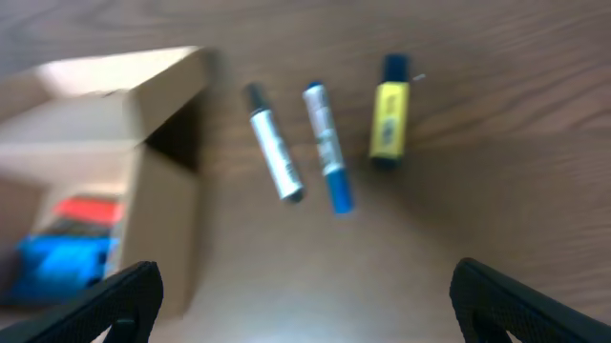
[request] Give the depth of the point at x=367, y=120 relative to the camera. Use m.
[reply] 0.313 m
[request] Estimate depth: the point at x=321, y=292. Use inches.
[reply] 10.8 in
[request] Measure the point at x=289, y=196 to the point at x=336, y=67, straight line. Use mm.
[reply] 153 mm
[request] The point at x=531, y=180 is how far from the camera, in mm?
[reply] 273 mm
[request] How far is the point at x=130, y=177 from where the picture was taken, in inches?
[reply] 8.6 in
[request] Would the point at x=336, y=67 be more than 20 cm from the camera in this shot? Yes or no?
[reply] yes
